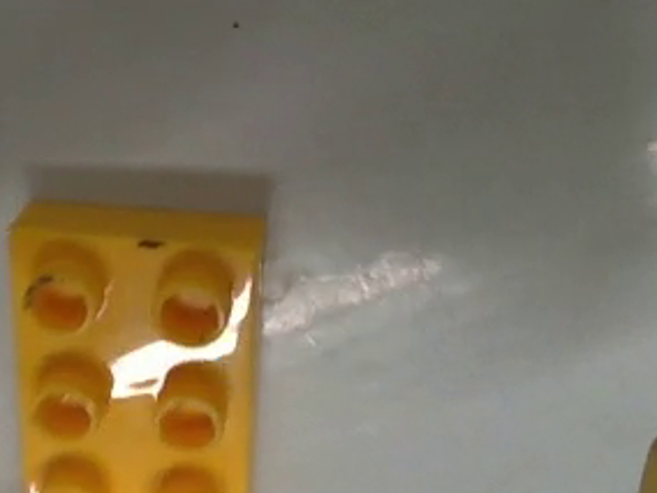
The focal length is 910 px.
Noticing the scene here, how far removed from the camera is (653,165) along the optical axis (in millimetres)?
116

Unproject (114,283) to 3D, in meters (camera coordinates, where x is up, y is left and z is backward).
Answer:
(-0.005, 0.027, -0.113)

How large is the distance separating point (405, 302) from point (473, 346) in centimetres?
1.1

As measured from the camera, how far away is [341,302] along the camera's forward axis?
12.4 cm

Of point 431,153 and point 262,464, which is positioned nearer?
point 431,153

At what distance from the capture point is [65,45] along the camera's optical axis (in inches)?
4.32

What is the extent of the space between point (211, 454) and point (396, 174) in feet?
0.15

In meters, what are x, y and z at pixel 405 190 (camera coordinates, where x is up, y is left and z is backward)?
(0.007, -0.010, -0.118)

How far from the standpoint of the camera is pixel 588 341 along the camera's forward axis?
12.7 cm

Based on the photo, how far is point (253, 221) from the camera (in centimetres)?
11.8

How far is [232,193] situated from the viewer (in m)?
0.12

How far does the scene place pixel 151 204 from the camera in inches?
4.64

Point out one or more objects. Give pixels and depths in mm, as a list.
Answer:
- yellow eight-stud brick (135, 413): 121 mm

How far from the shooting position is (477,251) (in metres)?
0.12

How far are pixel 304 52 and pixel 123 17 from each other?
0.074ft
